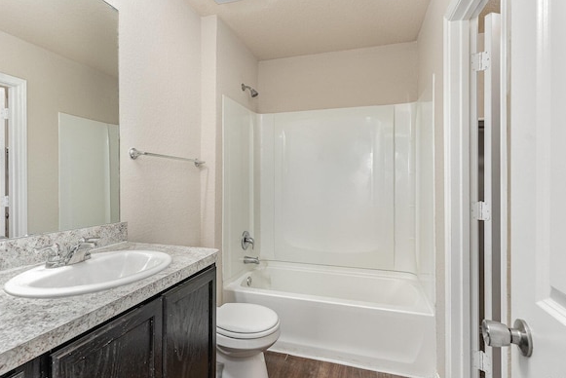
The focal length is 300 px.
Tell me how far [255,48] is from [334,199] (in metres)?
1.56

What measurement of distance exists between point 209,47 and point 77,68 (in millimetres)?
1038

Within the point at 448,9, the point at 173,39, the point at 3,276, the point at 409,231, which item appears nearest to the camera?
the point at 3,276

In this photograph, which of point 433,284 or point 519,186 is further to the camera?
point 433,284

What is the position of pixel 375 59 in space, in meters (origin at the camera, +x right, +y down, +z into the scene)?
(0.83, -1.16, 2.67)

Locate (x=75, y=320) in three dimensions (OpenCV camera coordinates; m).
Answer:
(-0.49, 0.31, 0.71)

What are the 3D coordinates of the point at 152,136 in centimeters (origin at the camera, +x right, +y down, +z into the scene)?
(-75, -30, 169)

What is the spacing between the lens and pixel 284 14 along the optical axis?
83.1 inches

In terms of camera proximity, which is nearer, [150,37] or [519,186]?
[519,186]

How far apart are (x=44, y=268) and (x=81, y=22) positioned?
3.60 feet

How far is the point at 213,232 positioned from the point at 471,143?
5.46 ft

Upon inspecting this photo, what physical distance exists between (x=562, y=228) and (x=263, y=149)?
102 inches

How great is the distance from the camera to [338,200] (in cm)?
275

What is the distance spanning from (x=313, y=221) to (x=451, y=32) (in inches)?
71.6

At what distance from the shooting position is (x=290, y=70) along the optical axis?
289cm

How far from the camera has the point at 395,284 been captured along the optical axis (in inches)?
98.8

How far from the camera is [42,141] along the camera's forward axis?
3.87ft

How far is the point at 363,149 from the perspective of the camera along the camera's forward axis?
8.78 feet

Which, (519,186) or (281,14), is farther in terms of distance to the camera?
(281,14)

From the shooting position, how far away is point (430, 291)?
1987 millimetres

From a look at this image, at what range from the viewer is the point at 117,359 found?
84 centimetres

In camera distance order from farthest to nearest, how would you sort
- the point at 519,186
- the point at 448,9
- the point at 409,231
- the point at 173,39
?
the point at 409,231 > the point at 173,39 > the point at 448,9 > the point at 519,186

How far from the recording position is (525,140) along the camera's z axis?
0.59 m
